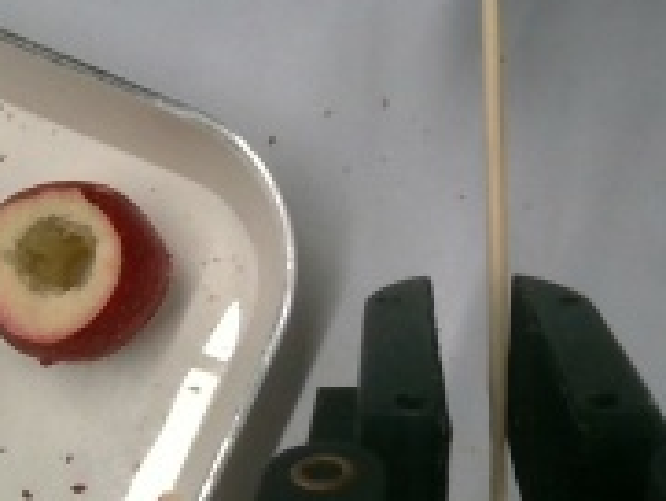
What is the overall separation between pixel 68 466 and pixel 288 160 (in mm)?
69

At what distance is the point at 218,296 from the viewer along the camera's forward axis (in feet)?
0.490

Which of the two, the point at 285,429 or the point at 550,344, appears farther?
the point at 285,429

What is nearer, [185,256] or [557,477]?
[557,477]

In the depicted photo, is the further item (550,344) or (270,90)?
(270,90)

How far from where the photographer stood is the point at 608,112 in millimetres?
154

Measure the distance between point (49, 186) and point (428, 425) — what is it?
0.292ft

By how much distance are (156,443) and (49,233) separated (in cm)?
4.1

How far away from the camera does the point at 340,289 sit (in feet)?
0.494

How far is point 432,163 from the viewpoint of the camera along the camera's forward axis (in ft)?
0.507

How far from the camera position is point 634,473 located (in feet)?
0.225

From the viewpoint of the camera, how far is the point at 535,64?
0.157 meters

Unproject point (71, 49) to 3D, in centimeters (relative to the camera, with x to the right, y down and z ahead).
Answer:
(-5.2, -4.0, 16.6)

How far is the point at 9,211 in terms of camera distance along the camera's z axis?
13.5 cm

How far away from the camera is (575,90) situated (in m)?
0.156

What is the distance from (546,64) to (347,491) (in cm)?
11.7

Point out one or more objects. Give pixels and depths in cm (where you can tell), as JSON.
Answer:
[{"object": "skewer", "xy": [491, 134]}, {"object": "white tray", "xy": [259, 226], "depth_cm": 14.5}]

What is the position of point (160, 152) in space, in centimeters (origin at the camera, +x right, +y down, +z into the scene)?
(-3.2, -1.8, 15.3)
